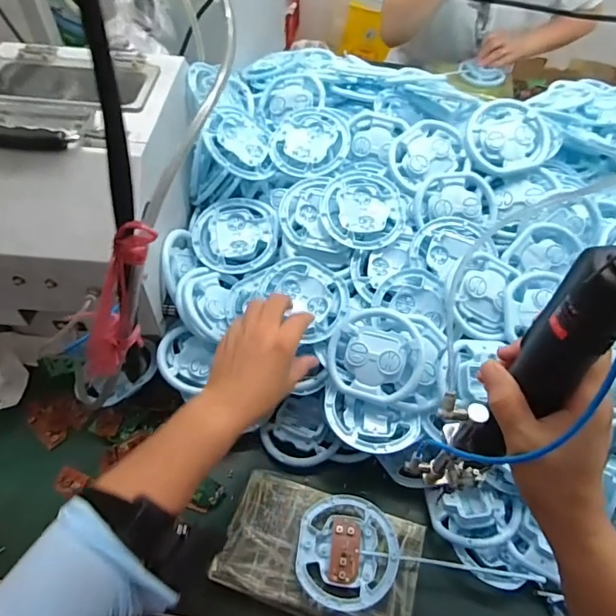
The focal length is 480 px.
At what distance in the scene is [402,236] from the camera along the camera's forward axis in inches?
22.81

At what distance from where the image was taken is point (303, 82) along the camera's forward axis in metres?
0.704

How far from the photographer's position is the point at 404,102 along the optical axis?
691mm

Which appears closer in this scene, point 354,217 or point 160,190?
point 160,190

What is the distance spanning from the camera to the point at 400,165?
2.011 feet

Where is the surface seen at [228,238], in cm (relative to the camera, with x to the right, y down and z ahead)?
(-9.8, -8.6, 59.9)

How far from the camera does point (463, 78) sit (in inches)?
43.83

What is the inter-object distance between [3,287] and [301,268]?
34.7 cm

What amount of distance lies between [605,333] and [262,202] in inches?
17.90

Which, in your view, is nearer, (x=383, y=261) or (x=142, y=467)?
(x=142, y=467)

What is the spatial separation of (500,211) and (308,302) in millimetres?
268

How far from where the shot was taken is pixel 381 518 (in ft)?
1.618

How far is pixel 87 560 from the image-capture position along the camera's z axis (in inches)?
12.89

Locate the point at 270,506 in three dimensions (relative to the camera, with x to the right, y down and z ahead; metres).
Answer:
(-0.041, 0.217, 0.513)

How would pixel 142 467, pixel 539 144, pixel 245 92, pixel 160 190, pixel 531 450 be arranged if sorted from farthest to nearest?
1. pixel 245 92
2. pixel 539 144
3. pixel 142 467
4. pixel 160 190
5. pixel 531 450

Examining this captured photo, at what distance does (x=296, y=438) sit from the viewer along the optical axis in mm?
566

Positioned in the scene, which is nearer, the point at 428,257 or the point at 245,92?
the point at 428,257

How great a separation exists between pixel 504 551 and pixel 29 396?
588mm

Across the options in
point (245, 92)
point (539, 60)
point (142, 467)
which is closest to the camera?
point (142, 467)

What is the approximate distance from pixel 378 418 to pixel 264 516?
162mm

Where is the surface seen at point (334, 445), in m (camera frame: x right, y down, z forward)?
(0.032, 0.164, 0.563)

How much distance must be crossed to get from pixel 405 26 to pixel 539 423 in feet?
3.588

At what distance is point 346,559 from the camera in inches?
18.36
